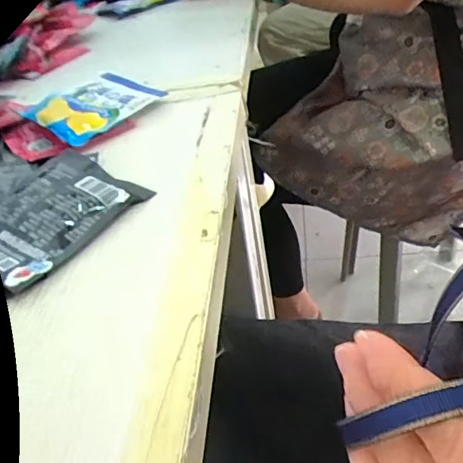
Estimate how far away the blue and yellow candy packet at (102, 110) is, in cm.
41.8
